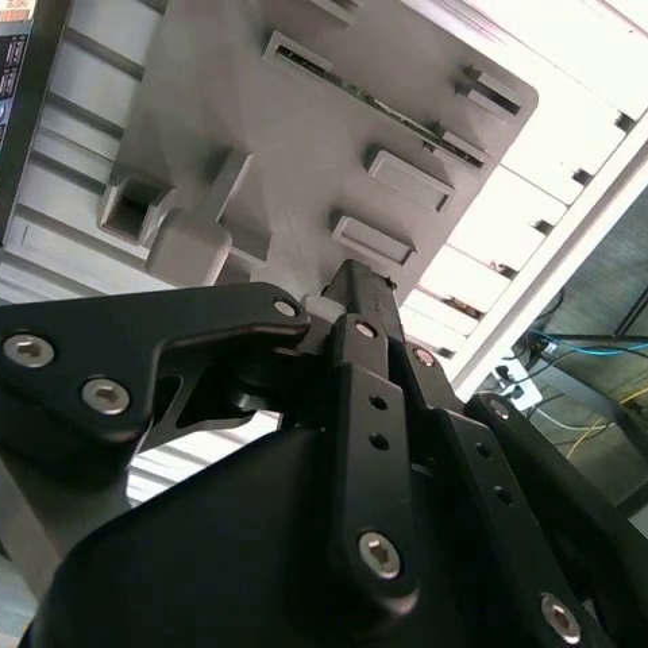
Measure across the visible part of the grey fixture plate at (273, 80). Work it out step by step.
Physical size ≈ 21.6 cm
Edge pixels: (158, 32), (454, 224)
Apparent size = √((454 - 158)² + (224 - 32)²) = 353 px
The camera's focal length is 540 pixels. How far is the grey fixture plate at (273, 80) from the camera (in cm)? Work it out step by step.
Depth = focal length · physical size / apparent size = 540 · 21.6 / 353 = 33.0 cm
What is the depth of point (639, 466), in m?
1.612
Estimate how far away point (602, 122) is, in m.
0.338
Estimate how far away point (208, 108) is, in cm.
32.3
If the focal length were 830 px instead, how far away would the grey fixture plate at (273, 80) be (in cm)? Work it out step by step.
Depth = focal length · physical size / apparent size = 830 · 21.6 / 353 = 50.8 cm
